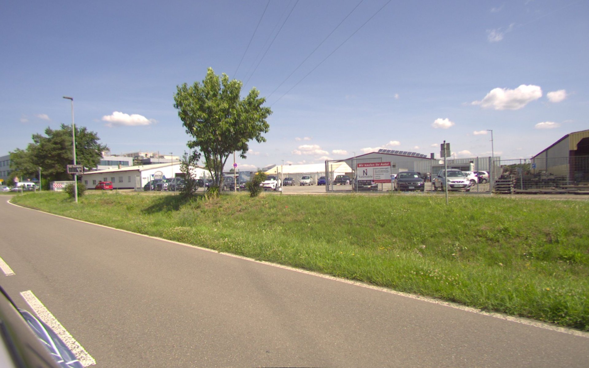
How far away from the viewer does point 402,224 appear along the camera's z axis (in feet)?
26.4

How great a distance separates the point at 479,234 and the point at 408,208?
2319mm

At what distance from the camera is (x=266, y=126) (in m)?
15.7

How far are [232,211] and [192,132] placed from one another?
4960 mm

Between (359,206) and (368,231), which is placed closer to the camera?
(368,231)

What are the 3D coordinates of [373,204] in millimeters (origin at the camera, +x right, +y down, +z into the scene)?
(2692, 663, 9906)

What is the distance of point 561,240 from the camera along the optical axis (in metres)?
5.93

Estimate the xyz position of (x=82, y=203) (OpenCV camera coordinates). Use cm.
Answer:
(-1630, 157, 2409)

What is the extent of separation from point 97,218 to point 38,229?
2.69m

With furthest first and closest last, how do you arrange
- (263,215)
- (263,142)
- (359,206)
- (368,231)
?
(263,142) → (263,215) → (359,206) → (368,231)

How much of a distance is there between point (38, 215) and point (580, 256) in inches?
959

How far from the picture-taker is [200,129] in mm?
14532

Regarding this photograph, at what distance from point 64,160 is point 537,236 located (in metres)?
66.5

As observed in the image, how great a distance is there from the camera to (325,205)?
34.6ft

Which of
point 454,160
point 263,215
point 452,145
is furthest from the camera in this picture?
point 454,160

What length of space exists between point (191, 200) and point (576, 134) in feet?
90.1

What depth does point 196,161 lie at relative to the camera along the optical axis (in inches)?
595

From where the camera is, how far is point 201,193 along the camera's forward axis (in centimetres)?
1793

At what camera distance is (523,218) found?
6.90 meters

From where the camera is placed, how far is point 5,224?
13.7 metres

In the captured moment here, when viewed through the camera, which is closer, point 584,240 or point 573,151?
point 584,240

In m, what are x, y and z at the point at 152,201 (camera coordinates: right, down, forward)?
(-8.54, 1.09, 18.96)
